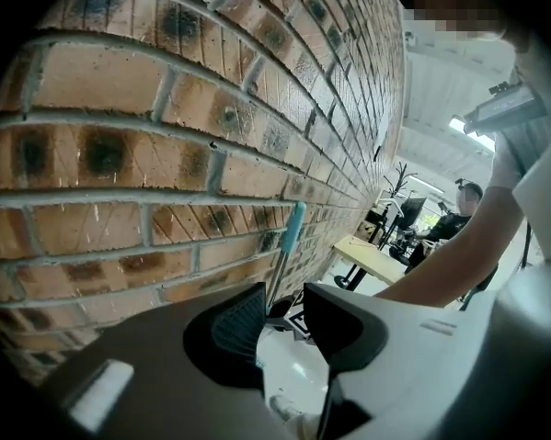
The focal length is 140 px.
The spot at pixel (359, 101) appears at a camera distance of 277 millimetres.
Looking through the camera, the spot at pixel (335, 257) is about 1439 millimetres away.
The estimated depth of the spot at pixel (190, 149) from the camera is 111 millimetres.
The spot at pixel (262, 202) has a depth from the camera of 218 millimetres.
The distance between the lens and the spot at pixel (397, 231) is 2324 millimetres.
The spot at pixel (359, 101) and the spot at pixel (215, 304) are 509 millimetres apart.
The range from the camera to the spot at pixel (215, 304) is 65 millimetres.
